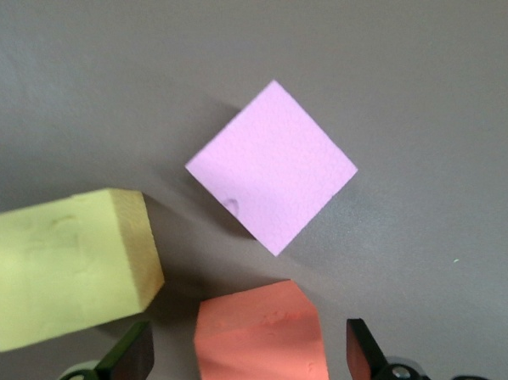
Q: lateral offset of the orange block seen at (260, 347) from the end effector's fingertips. 5 millimetres right
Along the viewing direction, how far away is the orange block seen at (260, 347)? 161 millimetres
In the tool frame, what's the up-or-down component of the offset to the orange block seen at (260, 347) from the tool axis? 10 millimetres down
